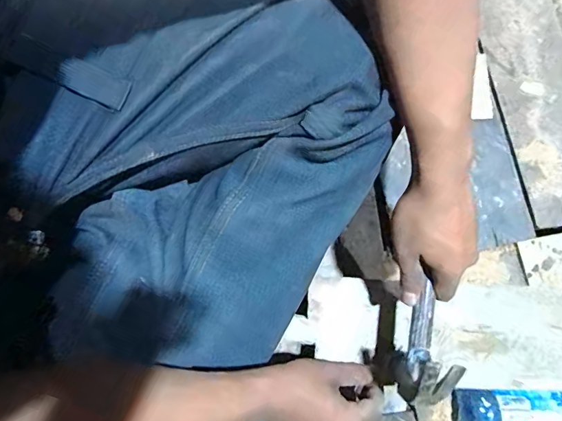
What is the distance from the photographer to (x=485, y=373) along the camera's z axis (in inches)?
18.32

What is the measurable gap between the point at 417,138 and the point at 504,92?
0.374 metres

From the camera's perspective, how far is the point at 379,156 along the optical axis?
37.6 centimetres

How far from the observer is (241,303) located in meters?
0.410

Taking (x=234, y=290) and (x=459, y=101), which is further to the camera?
(x=234, y=290)

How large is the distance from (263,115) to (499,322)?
35.7 centimetres

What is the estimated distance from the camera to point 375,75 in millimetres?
319

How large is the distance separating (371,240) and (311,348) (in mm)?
167

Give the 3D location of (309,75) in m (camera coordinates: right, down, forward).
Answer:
(0.022, -0.103, 0.328)

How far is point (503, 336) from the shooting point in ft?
1.562

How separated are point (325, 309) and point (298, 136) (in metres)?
0.227

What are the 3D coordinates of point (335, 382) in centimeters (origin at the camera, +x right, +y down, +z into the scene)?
(5.3, 16.6, 42.4)

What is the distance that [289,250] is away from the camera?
1.322ft

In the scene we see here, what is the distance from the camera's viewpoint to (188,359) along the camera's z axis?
0.401 metres

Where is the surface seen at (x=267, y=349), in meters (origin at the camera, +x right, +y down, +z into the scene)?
(-0.013, 0.141, 0.451)

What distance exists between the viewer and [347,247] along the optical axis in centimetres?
55.5

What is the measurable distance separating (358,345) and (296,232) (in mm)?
169

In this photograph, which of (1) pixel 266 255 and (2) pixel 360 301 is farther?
(2) pixel 360 301

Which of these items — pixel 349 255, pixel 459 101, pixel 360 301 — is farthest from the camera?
pixel 349 255

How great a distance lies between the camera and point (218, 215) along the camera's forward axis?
386mm

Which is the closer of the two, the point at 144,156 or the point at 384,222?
the point at 144,156

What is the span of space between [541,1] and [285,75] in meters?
0.550

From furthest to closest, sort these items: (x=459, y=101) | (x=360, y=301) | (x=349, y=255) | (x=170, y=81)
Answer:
(x=349, y=255)
(x=360, y=301)
(x=170, y=81)
(x=459, y=101)
